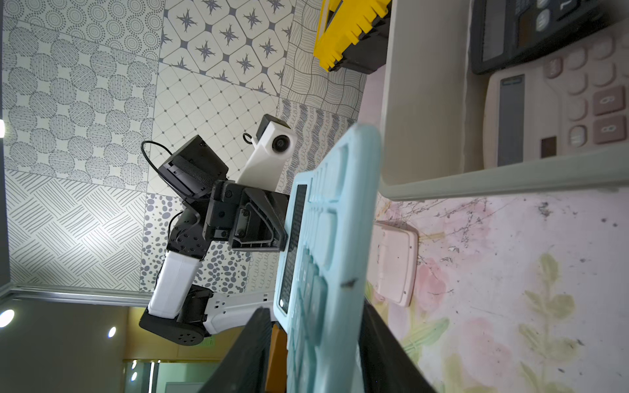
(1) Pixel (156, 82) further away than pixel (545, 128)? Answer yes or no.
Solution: Yes.
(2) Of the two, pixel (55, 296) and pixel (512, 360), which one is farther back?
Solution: My answer is pixel (55, 296).
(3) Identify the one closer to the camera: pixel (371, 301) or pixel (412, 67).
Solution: The nearer one is pixel (412, 67).
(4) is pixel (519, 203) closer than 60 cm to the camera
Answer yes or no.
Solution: Yes.
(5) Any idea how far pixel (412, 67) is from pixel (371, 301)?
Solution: That's roughly 41.9 cm.
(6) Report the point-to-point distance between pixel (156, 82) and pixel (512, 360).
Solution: Roughly 86.9 cm in a straight line.
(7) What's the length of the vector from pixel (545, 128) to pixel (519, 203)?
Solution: Roughly 7.6 cm.
